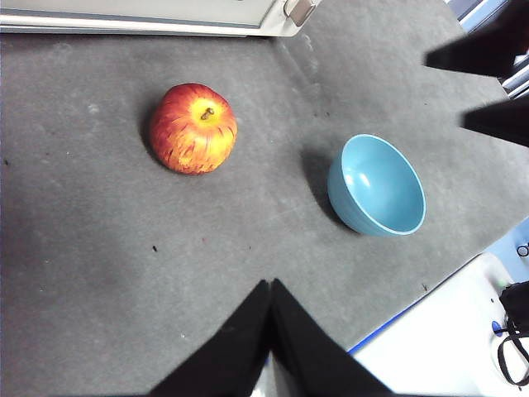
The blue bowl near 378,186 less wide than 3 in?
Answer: no
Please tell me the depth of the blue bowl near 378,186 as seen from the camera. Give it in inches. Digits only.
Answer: 18.6
